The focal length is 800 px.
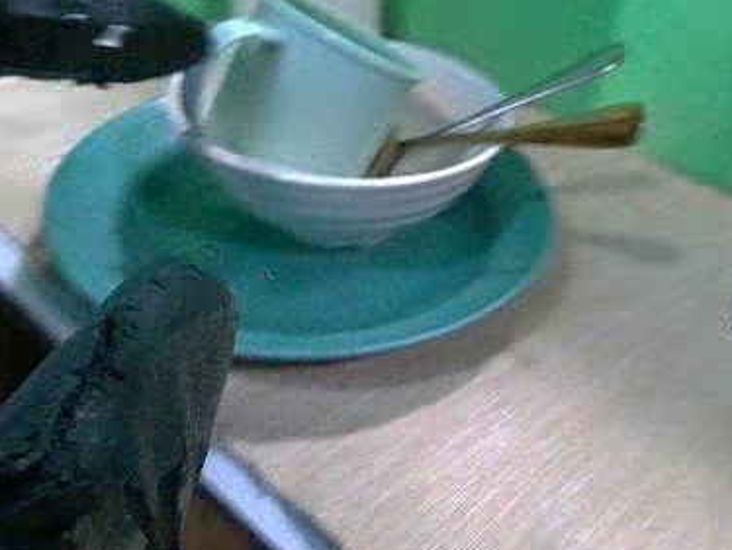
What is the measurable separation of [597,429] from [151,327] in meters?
0.244

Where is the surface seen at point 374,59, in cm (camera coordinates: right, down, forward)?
(0.4, -8.6, 31.5)

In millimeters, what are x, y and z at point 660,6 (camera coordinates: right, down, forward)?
(160, -146, 413)

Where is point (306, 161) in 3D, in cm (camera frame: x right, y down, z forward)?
(-2.5, -4.8, 33.3)

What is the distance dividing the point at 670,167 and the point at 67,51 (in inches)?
13.17

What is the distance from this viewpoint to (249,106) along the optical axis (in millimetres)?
330

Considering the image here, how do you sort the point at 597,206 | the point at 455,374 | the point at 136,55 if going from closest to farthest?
the point at 136,55
the point at 455,374
the point at 597,206

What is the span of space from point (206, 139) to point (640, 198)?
0.758 feet

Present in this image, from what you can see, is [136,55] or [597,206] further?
[597,206]

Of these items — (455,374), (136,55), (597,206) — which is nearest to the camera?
(136,55)

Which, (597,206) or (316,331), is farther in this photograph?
(597,206)

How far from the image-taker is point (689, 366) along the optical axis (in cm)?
32.0

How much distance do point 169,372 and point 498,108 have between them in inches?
11.60

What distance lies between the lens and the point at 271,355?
0.927 feet

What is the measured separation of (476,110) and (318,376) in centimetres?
16.0

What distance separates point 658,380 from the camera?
31.3 cm

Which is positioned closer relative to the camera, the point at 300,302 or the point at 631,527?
the point at 631,527

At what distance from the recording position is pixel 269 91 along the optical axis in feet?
1.062

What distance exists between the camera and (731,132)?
41.6cm

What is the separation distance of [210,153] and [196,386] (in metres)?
0.233

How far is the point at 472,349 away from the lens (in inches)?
12.58

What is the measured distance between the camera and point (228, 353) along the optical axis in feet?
0.327

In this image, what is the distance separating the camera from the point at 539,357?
12.60 inches
